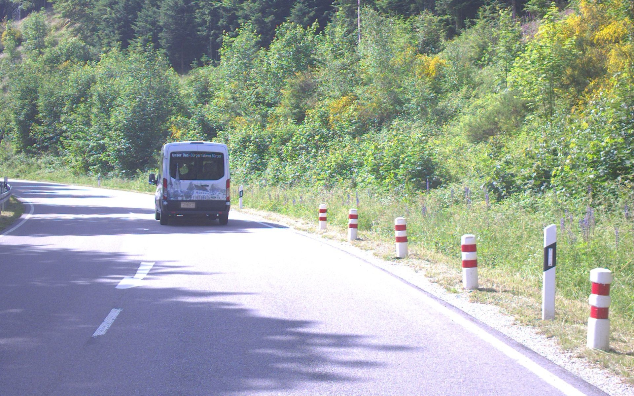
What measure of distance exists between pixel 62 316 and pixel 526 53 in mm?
38327

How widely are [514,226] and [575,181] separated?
1746 millimetres

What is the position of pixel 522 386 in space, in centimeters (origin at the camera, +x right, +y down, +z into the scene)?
(153, 141, 836)

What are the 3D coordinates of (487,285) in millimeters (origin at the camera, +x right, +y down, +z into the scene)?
(2266, 1194, 14840)

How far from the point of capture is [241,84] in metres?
74.2

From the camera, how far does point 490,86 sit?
52.9 meters

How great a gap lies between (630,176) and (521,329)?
10116mm

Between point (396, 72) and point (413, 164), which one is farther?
point (396, 72)

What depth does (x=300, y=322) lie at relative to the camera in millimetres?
11948

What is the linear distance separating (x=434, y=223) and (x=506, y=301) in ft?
44.5

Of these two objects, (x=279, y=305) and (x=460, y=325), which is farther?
(x=279, y=305)

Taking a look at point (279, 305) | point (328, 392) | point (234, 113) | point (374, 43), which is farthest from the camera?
point (234, 113)

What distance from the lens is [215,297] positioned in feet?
46.8

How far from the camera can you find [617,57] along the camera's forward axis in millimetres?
41860

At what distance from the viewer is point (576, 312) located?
13.0 meters

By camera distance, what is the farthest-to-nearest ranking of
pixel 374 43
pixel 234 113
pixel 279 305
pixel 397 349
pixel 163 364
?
1. pixel 234 113
2. pixel 374 43
3. pixel 279 305
4. pixel 397 349
5. pixel 163 364

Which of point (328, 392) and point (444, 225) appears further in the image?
point (444, 225)

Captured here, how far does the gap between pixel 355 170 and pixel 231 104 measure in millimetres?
31026

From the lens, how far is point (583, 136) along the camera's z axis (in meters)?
26.6

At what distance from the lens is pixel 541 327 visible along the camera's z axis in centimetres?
1140

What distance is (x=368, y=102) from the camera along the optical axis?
5725cm

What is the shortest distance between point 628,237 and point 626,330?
3805 mm

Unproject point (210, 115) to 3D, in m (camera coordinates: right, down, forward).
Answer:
(-7.18, -5.39, 77.53)
